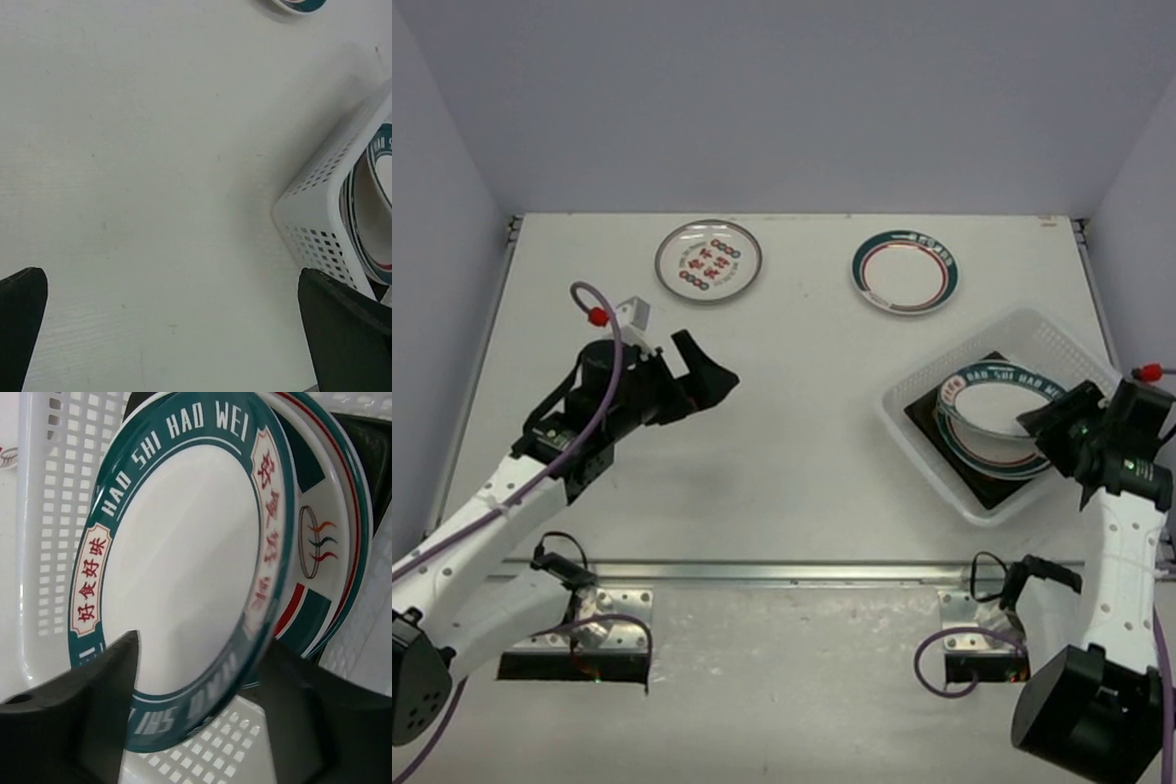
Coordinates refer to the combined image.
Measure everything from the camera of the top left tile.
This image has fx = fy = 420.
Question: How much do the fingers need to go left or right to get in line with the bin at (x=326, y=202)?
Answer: Just about 0.125 m to the right.

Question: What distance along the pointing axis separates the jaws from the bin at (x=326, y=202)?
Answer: Roughly 0.165 m.

